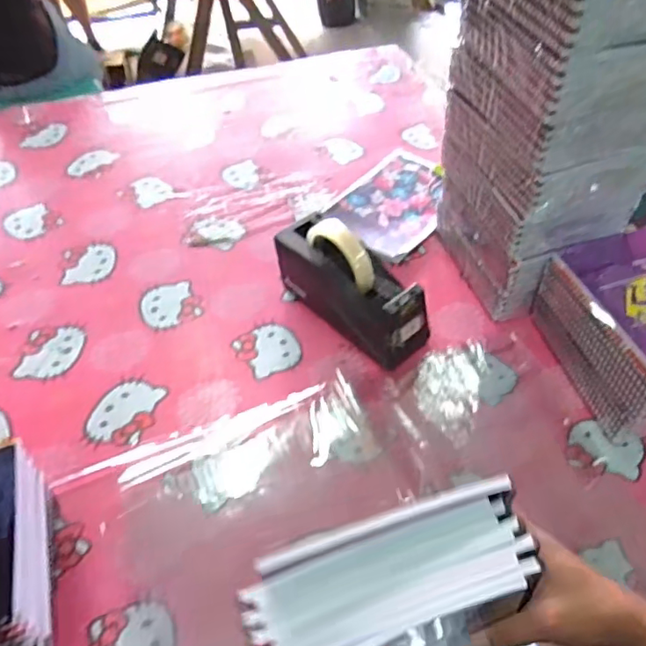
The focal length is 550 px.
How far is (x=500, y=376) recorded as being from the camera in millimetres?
622

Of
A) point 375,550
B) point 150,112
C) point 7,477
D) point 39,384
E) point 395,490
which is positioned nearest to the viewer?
point 375,550

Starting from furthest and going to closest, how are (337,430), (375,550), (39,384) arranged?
(39,384) → (337,430) → (375,550)

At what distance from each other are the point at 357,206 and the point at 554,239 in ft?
1.10

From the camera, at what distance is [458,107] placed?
2.019 ft

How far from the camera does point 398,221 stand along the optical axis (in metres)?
0.81

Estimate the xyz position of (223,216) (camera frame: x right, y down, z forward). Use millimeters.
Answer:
(-141, -158, 863)

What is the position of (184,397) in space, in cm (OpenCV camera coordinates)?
(-15.0, 8.6, 64.6)

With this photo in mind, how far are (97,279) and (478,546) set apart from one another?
0.66 meters

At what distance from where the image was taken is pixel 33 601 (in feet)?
1.45

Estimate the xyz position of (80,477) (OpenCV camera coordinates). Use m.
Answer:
(-0.241, 0.160, 0.597)

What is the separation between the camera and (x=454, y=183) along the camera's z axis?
675 millimetres

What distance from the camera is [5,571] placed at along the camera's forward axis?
1.404ft

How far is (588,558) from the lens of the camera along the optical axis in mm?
471

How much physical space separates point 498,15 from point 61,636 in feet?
2.20

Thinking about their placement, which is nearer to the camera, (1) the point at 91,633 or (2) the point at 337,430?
(1) the point at 91,633

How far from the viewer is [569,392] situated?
594 millimetres

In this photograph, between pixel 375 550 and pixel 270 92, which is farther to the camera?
pixel 270 92

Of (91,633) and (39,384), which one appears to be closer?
(91,633)

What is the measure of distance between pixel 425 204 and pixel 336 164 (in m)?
0.19

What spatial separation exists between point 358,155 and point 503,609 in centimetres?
77.8

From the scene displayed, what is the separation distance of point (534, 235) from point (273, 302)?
345 mm

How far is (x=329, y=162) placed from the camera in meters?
0.95
